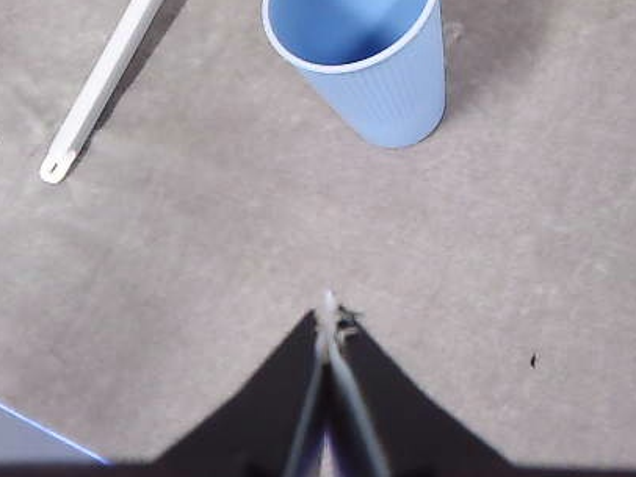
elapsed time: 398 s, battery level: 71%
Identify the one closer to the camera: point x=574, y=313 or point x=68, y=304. point x=574, y=313
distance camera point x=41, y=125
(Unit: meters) about 0.486 m
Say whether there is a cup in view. Yes, there is a cup near the top of the picture.
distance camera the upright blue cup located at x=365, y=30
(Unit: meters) about 0.386 m
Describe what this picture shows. A light blue ribbed cup and a long white strip are on a mottled grey-brown surface, with a dark gripper at the bottom and part of a bluish-grey object in the lower left corner.
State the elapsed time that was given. 398 s
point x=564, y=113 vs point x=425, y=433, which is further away point x=564, y=113
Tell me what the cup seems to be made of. Ribbed plastic
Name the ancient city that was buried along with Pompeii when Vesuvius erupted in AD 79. Herculaneum
